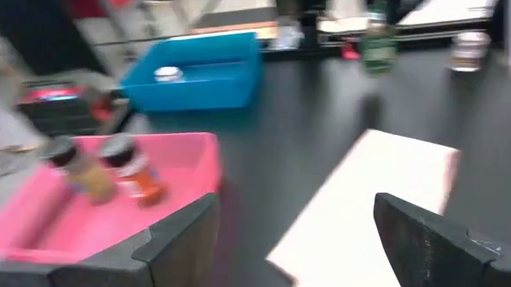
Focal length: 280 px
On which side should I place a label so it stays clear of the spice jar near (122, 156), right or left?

right

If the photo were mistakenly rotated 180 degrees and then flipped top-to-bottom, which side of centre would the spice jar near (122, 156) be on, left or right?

right

